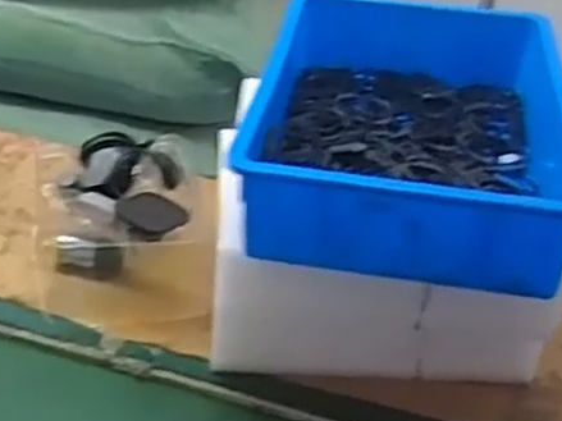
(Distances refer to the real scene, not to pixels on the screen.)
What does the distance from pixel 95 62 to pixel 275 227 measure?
4.181 ft

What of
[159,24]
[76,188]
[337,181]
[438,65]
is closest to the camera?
[337,181]

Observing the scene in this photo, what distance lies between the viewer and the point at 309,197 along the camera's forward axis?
2.219 feet

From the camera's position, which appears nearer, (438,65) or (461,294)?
(461,294)

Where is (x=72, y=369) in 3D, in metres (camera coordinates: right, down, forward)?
(-0.182, 0.138, 0.775)

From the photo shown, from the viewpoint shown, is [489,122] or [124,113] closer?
[489,122]

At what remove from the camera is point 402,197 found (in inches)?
26.02

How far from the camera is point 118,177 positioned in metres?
0.883

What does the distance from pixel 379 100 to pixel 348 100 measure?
1.36 inches

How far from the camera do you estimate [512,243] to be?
667mm

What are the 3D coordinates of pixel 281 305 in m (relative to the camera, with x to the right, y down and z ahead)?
(0.000, 0.079, 0.750)

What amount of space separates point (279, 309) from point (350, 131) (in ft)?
0.653

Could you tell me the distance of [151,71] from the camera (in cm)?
182.6

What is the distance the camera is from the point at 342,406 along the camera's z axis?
2.560ft

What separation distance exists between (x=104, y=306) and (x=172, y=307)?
0.065 m

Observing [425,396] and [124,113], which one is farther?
[124,113]

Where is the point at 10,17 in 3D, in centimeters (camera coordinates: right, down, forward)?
(-58.4, -41.8, 191.2)

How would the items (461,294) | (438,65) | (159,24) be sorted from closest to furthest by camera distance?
(461,294), (438,65), (159,24)

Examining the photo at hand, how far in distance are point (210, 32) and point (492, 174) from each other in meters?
1.031

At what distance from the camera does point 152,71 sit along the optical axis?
1.825m

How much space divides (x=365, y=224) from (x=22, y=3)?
1.417m

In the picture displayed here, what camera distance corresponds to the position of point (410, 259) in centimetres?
69.5

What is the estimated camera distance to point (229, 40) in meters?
1.744
